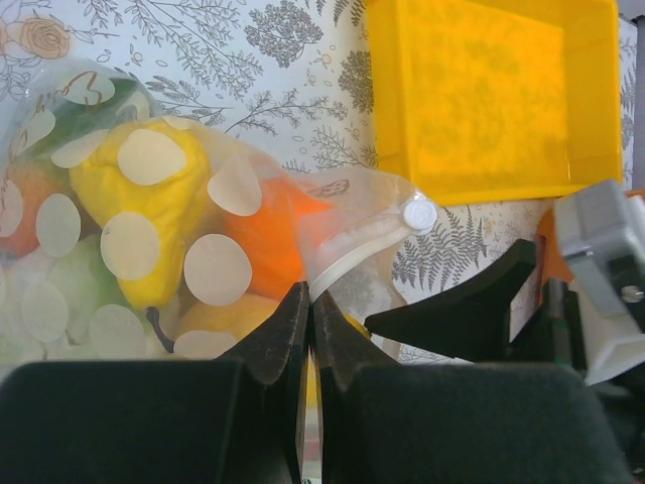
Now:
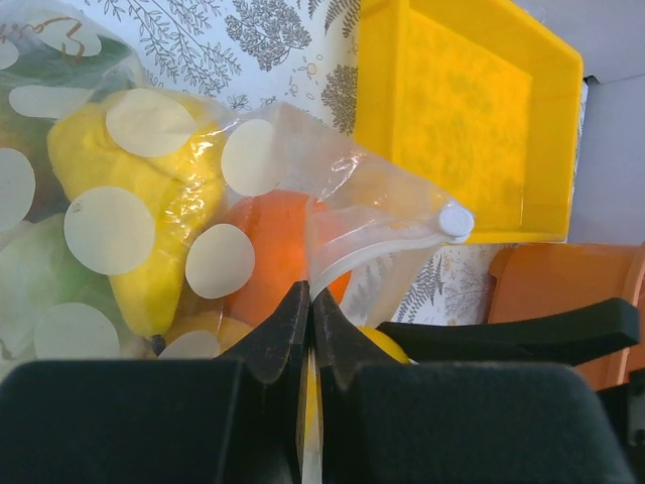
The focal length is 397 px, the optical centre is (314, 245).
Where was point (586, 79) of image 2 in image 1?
[635, 20]
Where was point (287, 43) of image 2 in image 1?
[301, 40]
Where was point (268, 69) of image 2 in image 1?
[286, 65]
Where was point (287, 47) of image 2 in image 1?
[301, 44]
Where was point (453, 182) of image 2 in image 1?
[484, 145]
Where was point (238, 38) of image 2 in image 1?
[257, 44]
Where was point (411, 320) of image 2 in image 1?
[456, 282]
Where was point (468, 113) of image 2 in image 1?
[492, 76]
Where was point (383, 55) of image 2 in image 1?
[388, 34]
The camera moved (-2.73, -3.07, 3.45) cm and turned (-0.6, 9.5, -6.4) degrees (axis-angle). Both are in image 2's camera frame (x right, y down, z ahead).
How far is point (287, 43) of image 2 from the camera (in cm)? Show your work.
In image 1: (301, 40)
Lens distortion: small
Without the rotation = (301, 40) rotated by (0.6, -9.5, 6.4) degrees = (258, 28)
Shift in x = 258 - 287 = -29 px
Pixels from centre = 258 - 314 = -56 px
Depth = (focal length * move right - pixels from centre * move ahead) / shift = (397 * (-2.73) - (-56) * 3.45) / (-29) = (-1083.81 - (-193.2)) / (-29) = -890.61 / (-29) = 30.7 cm
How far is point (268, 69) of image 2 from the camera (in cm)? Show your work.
In image 1: (286, 65)
Lens distortion: small
Without the rotation = (286, 65) rotated by (0.6, -9.5, 6.4) degrees = (240, 50)
Shift in x = 240 - 268 = -28 px
Pixels from centre = 240 - 314 = -74 px
Depth = (focal length * move right - pixels from centre * move ahead) / shift = (397 * (-2.73) - (-74) * 3.45) / (-28) = (-1083.81 - (-255.3)) / (-28) = -828.51 / (-28) = 29.6 cm
